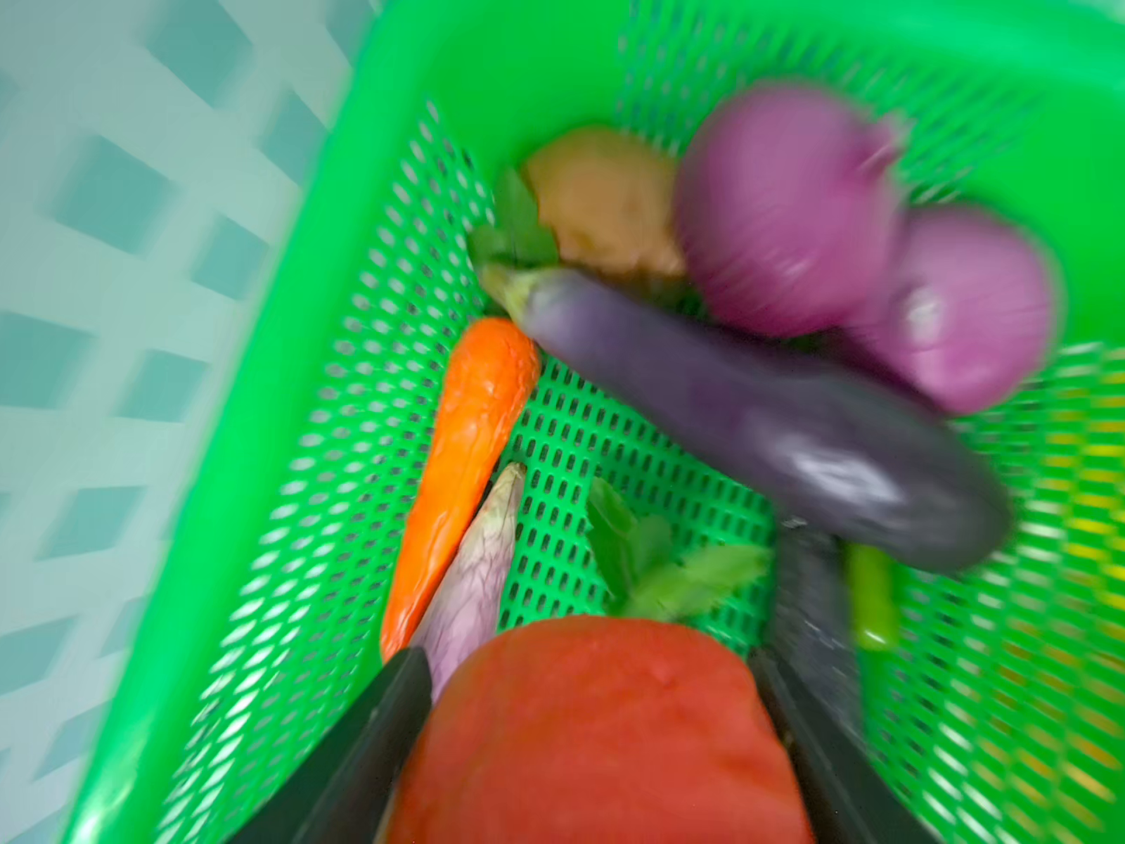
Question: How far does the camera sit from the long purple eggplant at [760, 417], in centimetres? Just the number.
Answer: 15.5

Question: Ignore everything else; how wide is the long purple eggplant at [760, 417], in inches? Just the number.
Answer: 1.7

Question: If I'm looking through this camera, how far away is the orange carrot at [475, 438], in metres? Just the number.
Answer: 0.196

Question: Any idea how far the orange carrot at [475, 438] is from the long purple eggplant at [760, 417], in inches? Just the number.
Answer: 4.4

